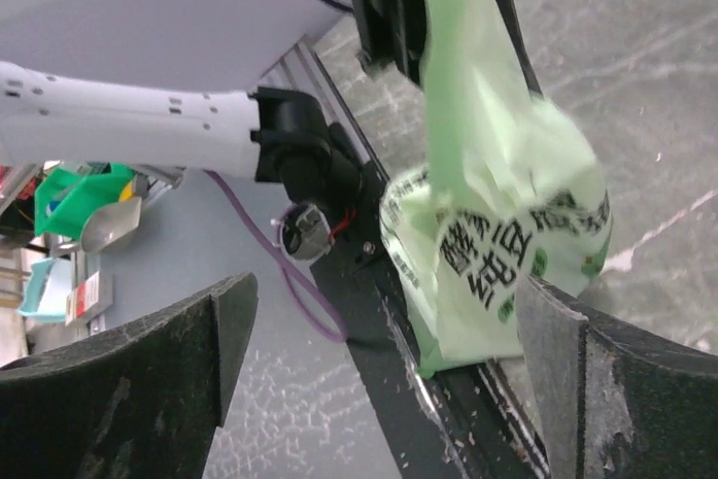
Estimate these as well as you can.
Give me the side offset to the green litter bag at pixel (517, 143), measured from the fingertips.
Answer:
Estimate: 1.9 inches right.
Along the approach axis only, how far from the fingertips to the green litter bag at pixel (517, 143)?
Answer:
2.1 inches.
